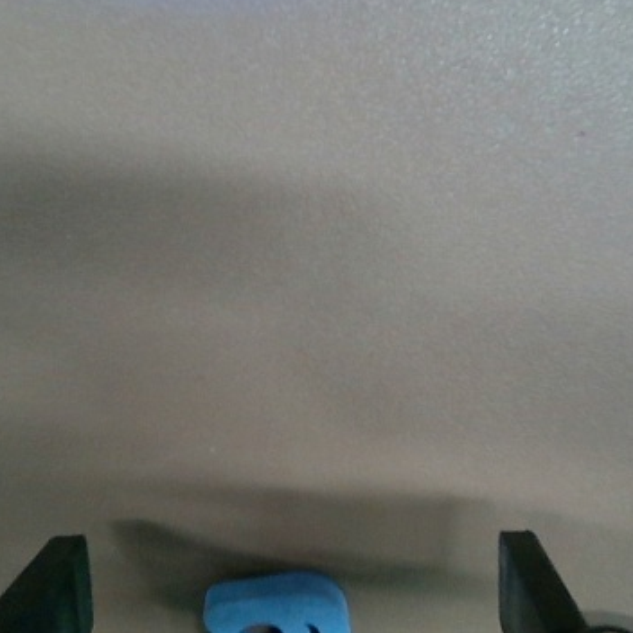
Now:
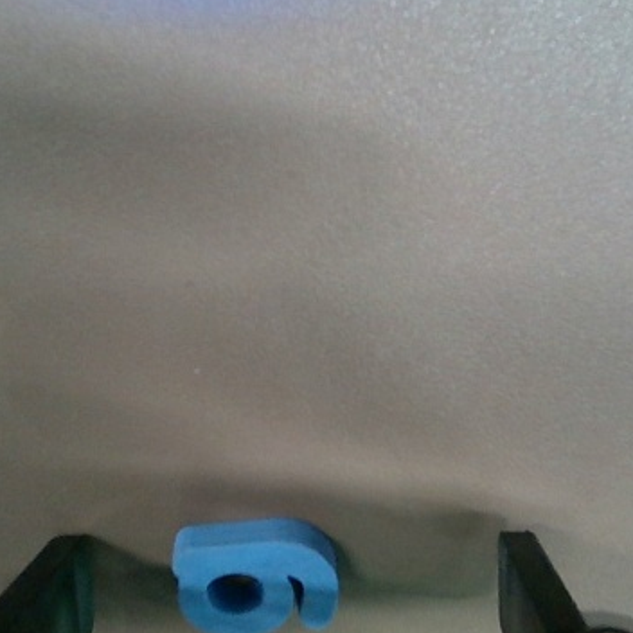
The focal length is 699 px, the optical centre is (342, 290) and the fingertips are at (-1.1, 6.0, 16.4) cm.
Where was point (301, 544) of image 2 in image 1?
[316, 595]
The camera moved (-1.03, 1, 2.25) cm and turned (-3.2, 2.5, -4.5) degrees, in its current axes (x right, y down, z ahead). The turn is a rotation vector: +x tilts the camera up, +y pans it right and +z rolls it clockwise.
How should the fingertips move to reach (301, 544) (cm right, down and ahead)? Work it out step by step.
Match in image 1: (316, 595)
Lens distortion: small
Corrected for the turn = (316, 595) rotated by (3.2, -2.5, 4.5) degrees = (264, 546)
Shift in x = 264 - 301 = -37 px
Pixels from centre = 264 - 342 = -78 px
Depth = (focal length * move right - pixels from centre * move ahead) / shift = (699 * (-1.03) - (-78) * 2.25) / (-37) = (-719.97 - (-175.5)) / (-37) = -544.47 / (-37) = 14.7 cm
Right of the camera = (x - centre x) * depth / focal length = (301 - 342) * 14.7 / 699 = -0.9 cm
Down from the camera = (y - centre y) * depth / focal length = (544 - 290) * 14.7 / 699 = 5.3 cm
From the fingertips = (right, down, depth) - fingertips = (-0.9, 5.3, 14.7) - (-1.1, 6.0, 16.4) = (0.2, -0.7, -1.7) cm
Between the fingers? yes
